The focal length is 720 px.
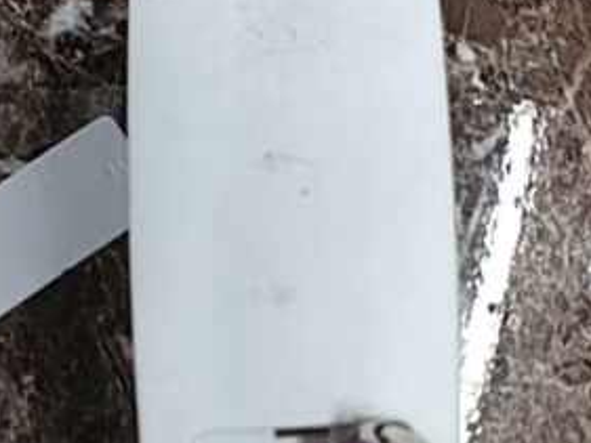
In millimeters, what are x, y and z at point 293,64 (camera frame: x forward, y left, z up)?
(78, 0, 17)

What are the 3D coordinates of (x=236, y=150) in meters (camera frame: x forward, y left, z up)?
(0.076, 0.006, 0.008)

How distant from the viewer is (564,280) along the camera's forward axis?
6.07 inches

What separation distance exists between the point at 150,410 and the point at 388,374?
2.6cm

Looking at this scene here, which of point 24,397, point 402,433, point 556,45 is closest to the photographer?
point 402,433

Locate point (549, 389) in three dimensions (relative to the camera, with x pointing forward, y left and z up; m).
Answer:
(0.150, -0.056, -0.036)

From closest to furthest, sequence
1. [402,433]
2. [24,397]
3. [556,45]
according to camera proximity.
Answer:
[402,433]
[24,397]
[556,45]

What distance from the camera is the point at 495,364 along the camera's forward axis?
0.149 metres

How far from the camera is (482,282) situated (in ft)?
0.500

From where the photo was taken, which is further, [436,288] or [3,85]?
[3,85]

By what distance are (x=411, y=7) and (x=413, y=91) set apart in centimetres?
1.0

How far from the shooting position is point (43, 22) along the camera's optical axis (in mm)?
154

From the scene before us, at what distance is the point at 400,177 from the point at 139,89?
30 mm

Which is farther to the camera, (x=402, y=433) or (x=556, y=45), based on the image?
(x=556, y=45)

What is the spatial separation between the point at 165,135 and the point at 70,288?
79 mm

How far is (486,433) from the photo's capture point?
0.482 ft

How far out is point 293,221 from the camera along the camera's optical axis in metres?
0.076

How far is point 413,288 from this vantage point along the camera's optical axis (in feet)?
0.251

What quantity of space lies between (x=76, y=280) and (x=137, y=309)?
7.6cm

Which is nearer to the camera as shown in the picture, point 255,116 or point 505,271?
point 255,116

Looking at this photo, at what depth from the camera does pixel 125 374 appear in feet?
0.467

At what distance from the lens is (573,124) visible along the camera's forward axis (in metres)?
0.161
